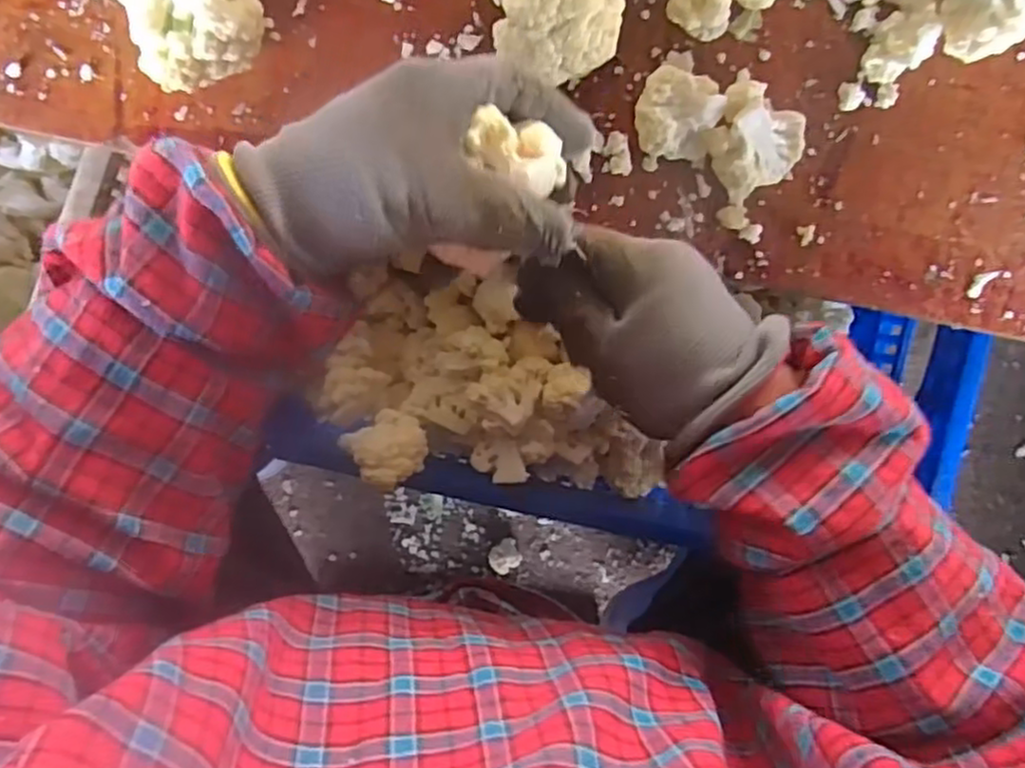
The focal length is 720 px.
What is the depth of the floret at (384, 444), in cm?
47.5
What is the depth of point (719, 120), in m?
0.38
